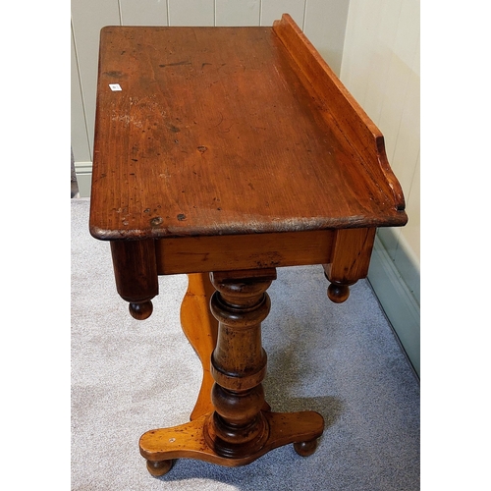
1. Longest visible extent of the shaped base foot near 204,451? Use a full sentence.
A ruler laid along the shaped base foot near 204,451 would read about 0.43 m.
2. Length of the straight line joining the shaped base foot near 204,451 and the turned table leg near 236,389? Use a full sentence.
distance from the shaped base foot near 204,451 to the turned table leg near 236,389 is roughly 0.21 m
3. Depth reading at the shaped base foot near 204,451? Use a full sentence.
In this image, the depth of the shaped base foot near 204,451 is roughly 1.92 m.
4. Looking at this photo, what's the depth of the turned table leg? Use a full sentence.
The range from the camera to the turned table leg is 1.81 m.
